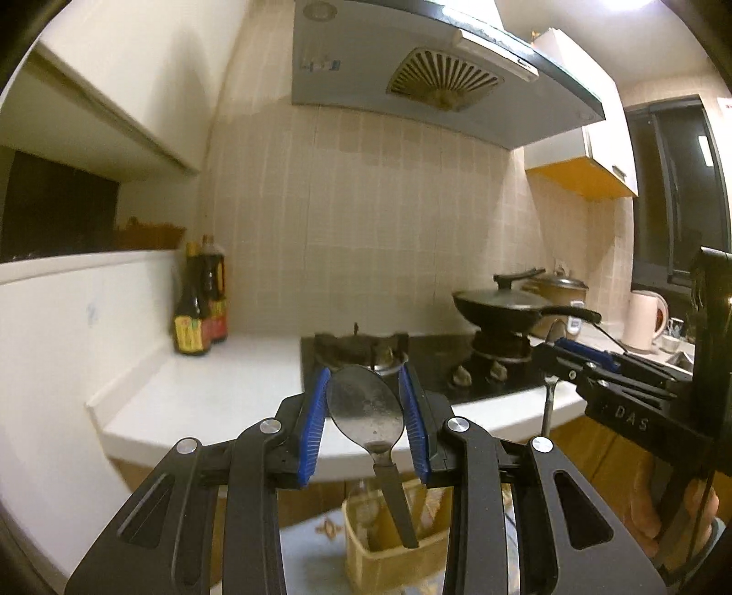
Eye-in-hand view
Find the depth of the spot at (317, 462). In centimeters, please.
around 32.1 centimeters

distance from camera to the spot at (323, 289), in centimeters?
around 87.8 centimeters

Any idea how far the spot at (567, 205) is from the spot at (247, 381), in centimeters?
around 150.7 centimeters

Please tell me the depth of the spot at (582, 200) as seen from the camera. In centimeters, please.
around 110.0 centimeters

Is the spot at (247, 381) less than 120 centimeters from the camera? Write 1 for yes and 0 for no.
1

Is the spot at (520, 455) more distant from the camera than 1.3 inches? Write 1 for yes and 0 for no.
1

